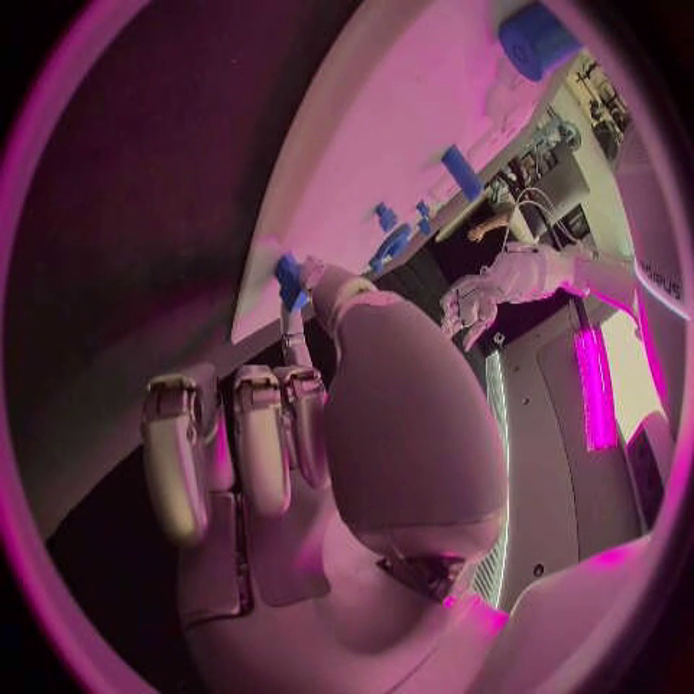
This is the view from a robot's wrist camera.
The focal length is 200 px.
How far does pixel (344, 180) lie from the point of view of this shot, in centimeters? Estimated at 7.9 centimeters.
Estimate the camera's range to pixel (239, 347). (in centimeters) 20.2 centimeters.
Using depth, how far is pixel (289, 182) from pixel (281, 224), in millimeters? My estimate is 21 millimeters.
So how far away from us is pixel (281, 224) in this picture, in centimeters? Its depth is about 8.5 centimeters.
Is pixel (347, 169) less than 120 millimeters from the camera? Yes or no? Yes.
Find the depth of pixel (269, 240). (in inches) About 3.6 inches from the camera.
